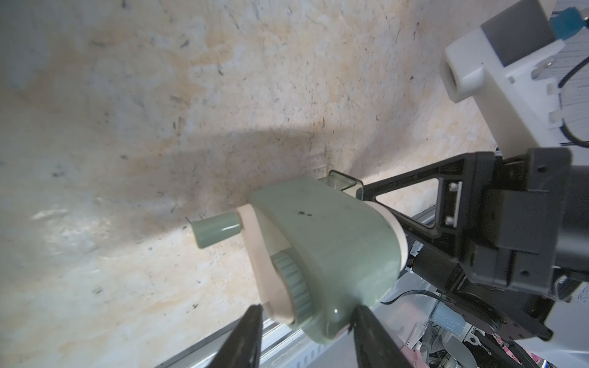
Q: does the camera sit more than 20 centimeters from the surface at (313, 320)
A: No.
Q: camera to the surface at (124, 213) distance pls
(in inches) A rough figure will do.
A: 4 inches.
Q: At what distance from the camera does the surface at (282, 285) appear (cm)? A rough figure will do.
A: 8 centimeters.
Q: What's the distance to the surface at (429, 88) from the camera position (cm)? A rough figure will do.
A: 21 centimeters.
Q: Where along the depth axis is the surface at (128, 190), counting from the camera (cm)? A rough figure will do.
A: 9 centimeters.
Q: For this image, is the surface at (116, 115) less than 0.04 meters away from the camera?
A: No.
